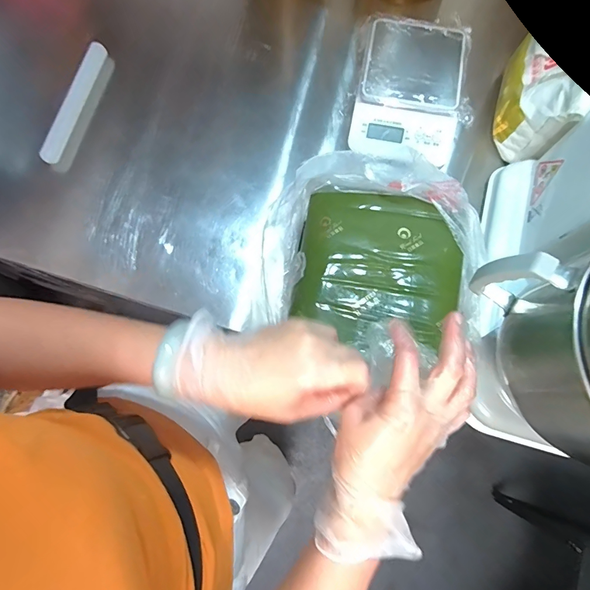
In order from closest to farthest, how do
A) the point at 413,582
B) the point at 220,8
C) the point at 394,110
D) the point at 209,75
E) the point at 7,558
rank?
1. the point at 7,558
2. the point at 394,110
3. the point at 209,75
4. the point at 220,8
5. the point at 413,582

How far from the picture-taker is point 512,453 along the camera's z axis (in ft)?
4.111

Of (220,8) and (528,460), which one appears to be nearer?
(220,8)

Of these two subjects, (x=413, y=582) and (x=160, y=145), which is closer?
(x=160, y=145)

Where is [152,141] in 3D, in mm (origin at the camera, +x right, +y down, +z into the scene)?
(-235, -253, 623)

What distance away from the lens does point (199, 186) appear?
0.606 meters

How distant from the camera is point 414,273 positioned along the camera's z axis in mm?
419

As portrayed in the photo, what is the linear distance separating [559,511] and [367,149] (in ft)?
4.693

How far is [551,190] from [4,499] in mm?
597

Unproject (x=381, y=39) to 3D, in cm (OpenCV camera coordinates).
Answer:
(13.7, -40.5, 60.0)

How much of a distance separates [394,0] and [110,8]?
564mm

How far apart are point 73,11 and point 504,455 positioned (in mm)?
1668

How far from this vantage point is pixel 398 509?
0.259 metres

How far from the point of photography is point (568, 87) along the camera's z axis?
1.565ft

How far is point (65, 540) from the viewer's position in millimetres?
187

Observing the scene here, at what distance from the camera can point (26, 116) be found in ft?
2.579

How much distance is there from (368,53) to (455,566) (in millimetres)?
1465

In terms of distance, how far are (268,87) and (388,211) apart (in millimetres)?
371

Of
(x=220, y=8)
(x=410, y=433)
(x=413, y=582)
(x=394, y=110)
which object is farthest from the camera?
(x=413, y=582)

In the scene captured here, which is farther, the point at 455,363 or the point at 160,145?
the point at 160,145

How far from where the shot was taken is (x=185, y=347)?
0.277 m

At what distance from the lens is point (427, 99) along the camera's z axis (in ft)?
1.898

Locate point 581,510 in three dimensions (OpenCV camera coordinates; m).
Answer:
(0.963, 0.724, 1.274)
